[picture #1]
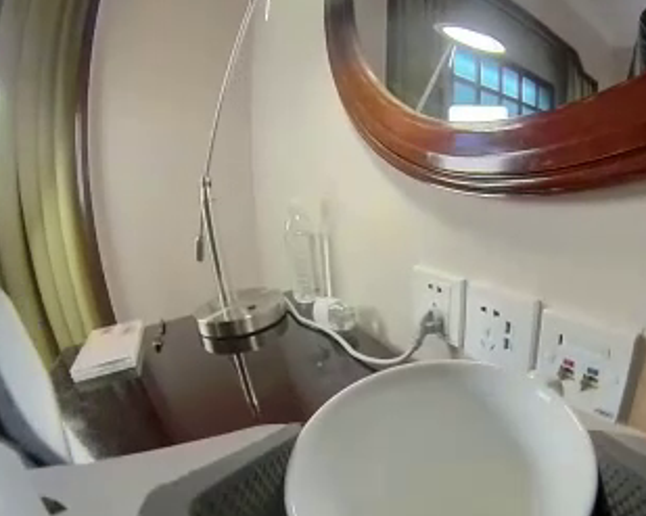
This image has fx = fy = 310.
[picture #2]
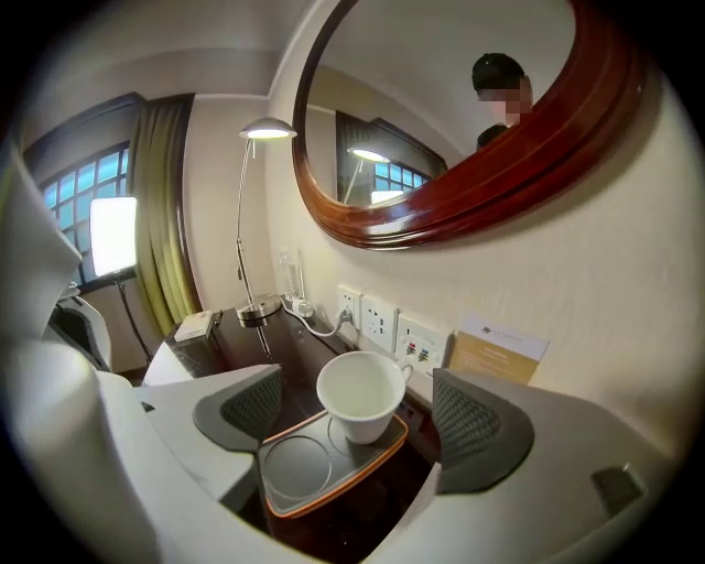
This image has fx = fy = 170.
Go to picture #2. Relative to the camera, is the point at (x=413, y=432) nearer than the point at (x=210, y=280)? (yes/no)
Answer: Yes.
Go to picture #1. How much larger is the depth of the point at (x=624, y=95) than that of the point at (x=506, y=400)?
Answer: 0.040 m.
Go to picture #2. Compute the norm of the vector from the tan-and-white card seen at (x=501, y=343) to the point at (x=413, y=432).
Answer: 0.177 m.
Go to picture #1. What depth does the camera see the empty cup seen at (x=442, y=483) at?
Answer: 0.086 m.
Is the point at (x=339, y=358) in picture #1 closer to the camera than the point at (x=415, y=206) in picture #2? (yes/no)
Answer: No.
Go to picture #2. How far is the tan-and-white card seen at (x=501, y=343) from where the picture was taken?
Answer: 0.142 m.
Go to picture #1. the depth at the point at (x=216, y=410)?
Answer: 0.395 m.
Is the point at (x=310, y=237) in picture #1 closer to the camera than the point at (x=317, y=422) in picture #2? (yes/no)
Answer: No.
